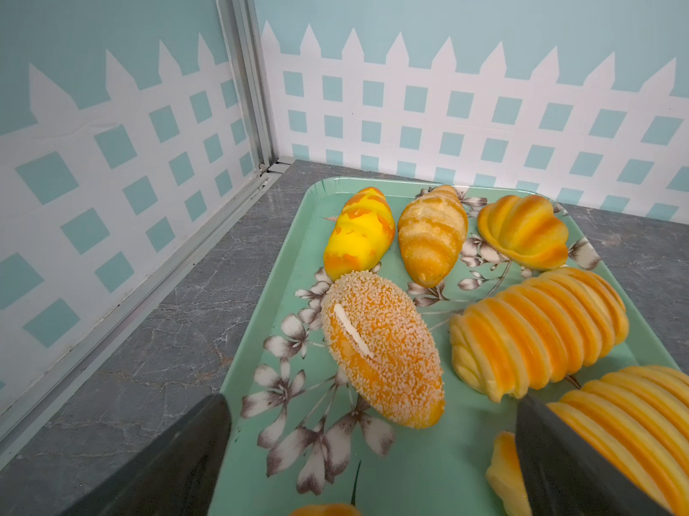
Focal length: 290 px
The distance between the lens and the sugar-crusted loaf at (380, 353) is 0.170 metres.
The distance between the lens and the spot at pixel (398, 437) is 0.179 metres.
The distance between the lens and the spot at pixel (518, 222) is 0.265 metres.
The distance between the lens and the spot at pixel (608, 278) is 0.244 metres.
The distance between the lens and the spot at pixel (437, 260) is 0.243 metres.
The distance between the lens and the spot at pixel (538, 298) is 0.195 metres.
